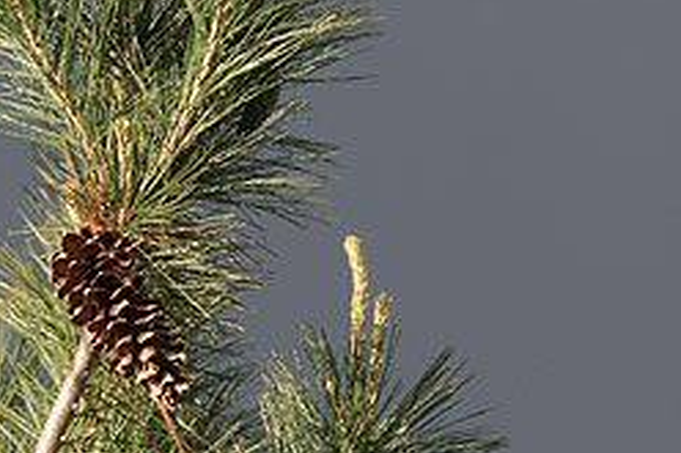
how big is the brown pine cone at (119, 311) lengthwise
0.3 ft
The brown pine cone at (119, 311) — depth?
5.1 ft
